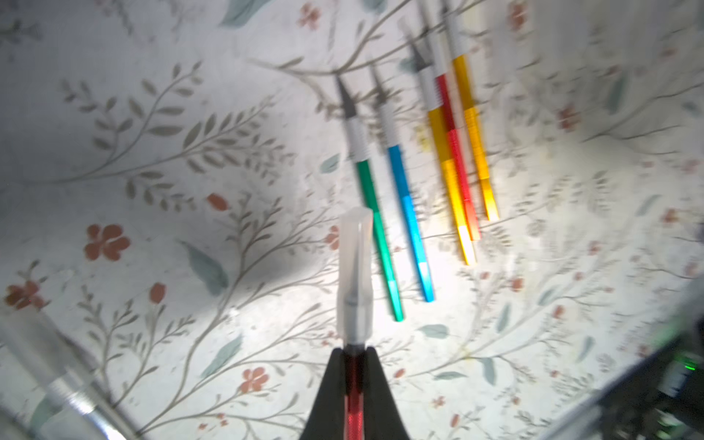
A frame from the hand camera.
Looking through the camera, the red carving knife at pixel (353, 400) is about 3.1 in away.
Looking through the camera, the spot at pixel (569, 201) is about 7.2 in away.
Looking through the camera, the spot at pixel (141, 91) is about 3.9 in away.
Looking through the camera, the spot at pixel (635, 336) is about 9.4 in away.
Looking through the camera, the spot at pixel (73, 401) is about 4.3 in away.
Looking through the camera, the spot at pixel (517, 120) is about 6.2 in away.
